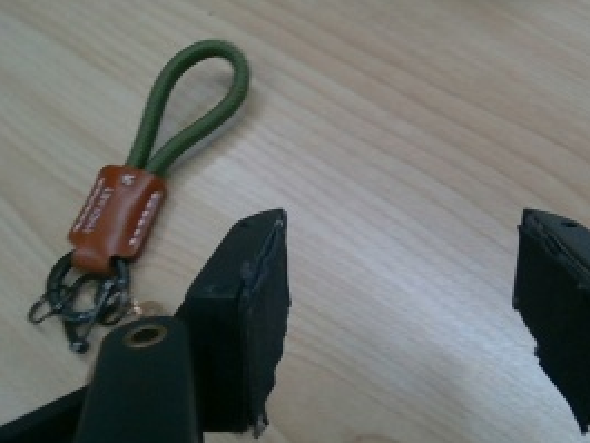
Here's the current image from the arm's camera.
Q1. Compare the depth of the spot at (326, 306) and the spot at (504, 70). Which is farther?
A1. The spot at (504, 70).

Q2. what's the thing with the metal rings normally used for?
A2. holding keys together

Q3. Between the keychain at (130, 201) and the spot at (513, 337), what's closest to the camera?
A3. The spot at (513, 337).

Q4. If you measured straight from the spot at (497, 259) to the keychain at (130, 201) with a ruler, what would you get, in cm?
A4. 13.4 cm.

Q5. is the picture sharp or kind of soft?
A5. kind of soft and a bit grainy

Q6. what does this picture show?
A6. a green rope keychain with a brown leather piece and dark metal rings lies on a light wood surface, with the black jaws of a gripper open in front.

